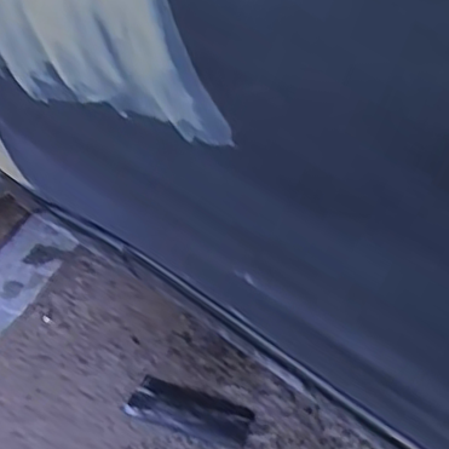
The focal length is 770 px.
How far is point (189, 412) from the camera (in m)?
0.858
